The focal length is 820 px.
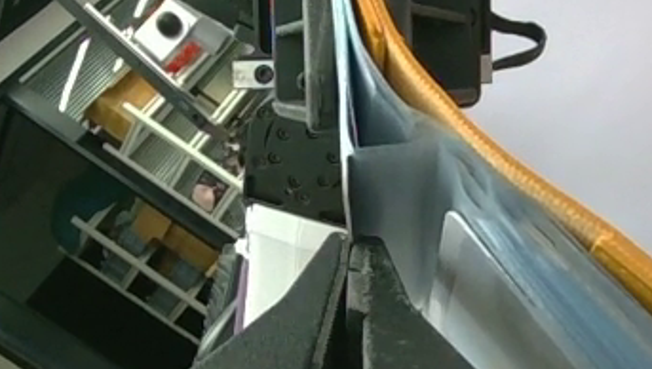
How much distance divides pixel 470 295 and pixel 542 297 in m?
0.02

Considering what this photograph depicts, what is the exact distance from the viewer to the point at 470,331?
141 mm

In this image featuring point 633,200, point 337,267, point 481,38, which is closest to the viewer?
point 337,267

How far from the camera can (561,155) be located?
0.73 meters

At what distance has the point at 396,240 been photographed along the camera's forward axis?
0.15m

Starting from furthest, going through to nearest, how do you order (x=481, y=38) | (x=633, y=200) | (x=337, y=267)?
(x=633, y=200), (x=481, y=38), (x=337, y=267)

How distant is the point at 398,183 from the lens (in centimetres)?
15.1

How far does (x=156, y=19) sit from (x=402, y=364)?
0.71 m

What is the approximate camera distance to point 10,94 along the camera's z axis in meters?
4.43

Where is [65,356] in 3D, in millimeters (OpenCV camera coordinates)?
(-1255, 833, 4129)

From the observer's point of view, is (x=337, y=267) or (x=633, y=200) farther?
(x=633, y=200)

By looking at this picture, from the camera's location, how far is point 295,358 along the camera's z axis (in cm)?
9.0

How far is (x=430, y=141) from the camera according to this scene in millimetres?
143

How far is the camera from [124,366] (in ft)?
14.23

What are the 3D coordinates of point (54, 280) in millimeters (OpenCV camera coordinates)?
(-1378, 486, 4330)

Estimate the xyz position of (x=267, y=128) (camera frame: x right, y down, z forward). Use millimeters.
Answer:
(-24, -24, 345)

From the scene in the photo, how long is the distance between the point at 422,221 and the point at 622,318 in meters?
0.05

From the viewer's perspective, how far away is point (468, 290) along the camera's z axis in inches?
5.48

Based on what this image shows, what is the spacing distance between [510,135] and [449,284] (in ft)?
2.05

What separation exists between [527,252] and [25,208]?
4.55 metres

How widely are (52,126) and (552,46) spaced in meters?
4.09

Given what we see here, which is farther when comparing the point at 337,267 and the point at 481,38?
the point at 481,38
